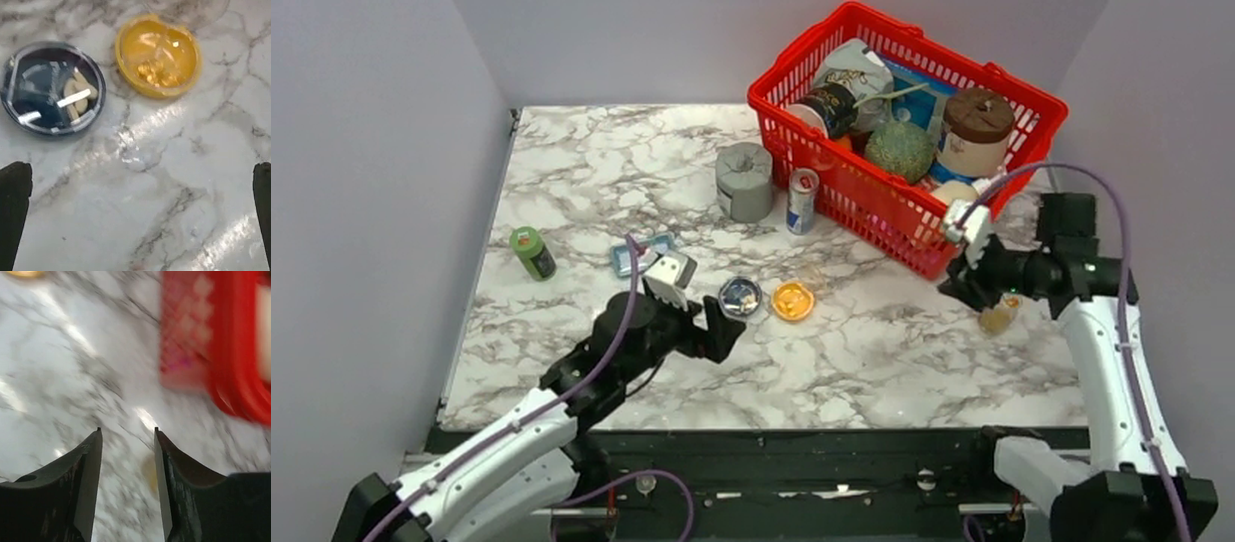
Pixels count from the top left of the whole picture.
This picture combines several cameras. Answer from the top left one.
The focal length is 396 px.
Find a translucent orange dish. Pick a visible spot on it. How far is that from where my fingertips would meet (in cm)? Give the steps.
Where the fingertips would meet: at (141, 172), depth ≈ 14.9 cm
Translucent orange dish: at (157, 58), depth ≈ 33.2 cm
Ahead = object depth - fingertip depth = 33.2 - 14.9 = 18.3 cm
Right of the fingertips ≈ 0.6 cm
Down from the fingertips ≈ -7.3 cm
Distance = √(ahead² + right² + down²) = √(18.3² + 0.6² + (-7.3)²) = 19.7 cm
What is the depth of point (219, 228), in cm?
30.8
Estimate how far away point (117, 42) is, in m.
0.316
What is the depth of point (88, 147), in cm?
29.6
